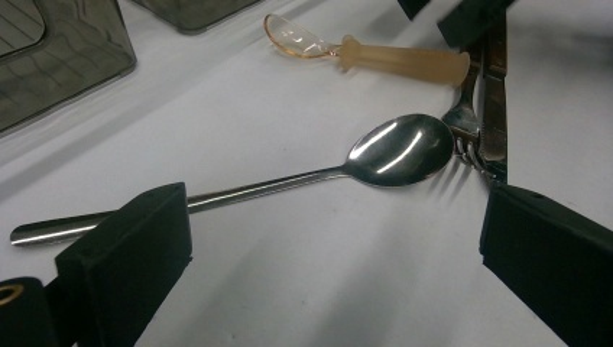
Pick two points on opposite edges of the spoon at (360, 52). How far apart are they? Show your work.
Actual span ≈ 13.3 cm
Edge pixels: (267, 34), (466, 73)
Span in the image = √((466 − 267)² + (73 − 34)²) = 203 px
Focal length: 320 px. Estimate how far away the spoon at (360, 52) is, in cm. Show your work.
Distance from the camera = focal length × actual span ÷ span in the image = 320 × 13.3 ÷ 203 = 21.0 cm
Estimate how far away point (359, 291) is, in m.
0.123
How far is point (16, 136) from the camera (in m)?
0.141
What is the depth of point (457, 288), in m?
0.129
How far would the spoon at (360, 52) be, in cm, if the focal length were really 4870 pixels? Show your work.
Distance from the camera = focal length × actual span ÷ span in the image = 4870 × 13.3 ÷ 203 = 319.1 cm
